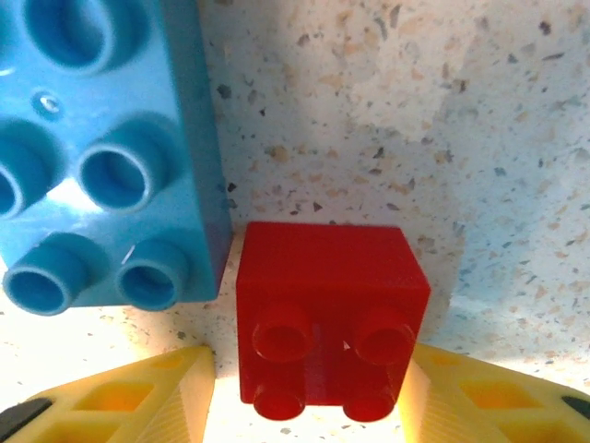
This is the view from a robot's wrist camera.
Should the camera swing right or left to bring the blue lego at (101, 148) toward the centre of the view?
left
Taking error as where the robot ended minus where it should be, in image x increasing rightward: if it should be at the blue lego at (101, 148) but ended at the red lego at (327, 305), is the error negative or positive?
positive
